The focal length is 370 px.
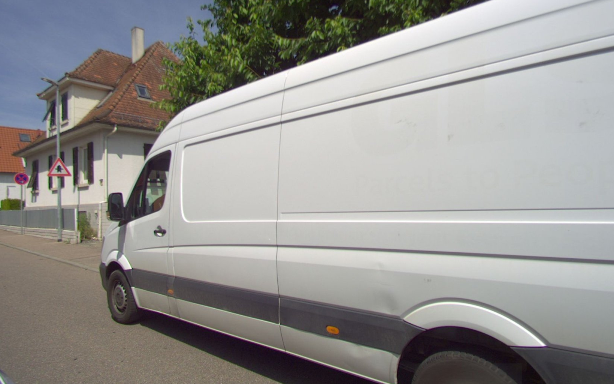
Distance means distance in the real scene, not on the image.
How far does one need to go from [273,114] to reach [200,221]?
1.24 meters

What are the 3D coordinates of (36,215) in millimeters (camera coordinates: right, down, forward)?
(-12726, 1087, 17324)

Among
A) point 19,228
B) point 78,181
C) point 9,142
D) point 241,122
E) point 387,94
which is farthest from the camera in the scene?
point 9,142

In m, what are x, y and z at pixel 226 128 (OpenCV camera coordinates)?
(-0.73, -0.56, 3.41)

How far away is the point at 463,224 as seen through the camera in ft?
6.61

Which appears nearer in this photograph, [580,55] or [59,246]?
[580,55]

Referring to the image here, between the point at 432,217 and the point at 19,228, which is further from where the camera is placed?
the point at 19,228

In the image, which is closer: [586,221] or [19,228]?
[586,221]

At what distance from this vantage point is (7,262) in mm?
9978

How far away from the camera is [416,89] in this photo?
2283 millimetres

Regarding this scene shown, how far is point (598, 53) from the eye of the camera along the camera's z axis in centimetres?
172

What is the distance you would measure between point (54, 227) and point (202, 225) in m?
15.7

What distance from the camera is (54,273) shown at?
27.4 feet

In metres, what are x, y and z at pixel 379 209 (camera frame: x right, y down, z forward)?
(0.46, 0.10, 2.37)

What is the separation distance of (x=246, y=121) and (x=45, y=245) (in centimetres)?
1443

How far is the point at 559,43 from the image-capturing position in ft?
5.97

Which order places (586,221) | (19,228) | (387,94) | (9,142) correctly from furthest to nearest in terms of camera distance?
(9,142) → (19,228) → (387,94) → (586,221)

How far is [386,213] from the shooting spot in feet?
7.68

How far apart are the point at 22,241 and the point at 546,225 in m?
19.4

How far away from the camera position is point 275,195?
2.95 m

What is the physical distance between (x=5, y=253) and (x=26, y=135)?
37.0 meters

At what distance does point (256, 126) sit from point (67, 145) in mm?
18201

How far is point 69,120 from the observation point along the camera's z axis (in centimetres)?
1771
